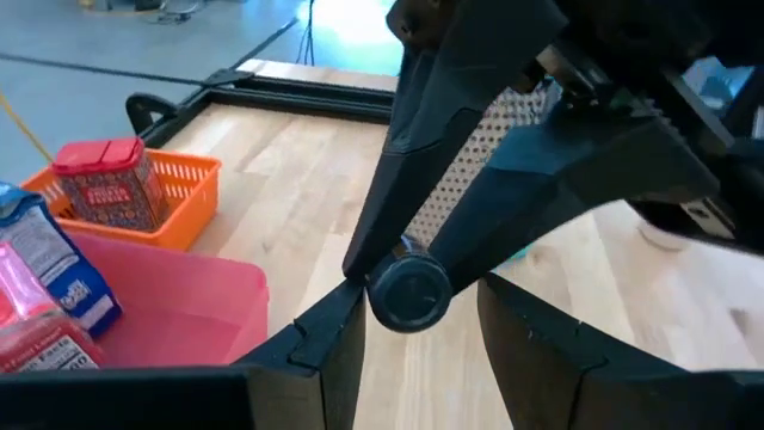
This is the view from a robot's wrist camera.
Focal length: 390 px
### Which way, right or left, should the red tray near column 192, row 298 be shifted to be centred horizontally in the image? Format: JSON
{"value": "right"}

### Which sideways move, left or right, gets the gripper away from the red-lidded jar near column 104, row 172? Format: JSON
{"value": "right"}

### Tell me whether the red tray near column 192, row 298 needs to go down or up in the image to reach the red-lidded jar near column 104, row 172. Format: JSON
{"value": "up"}

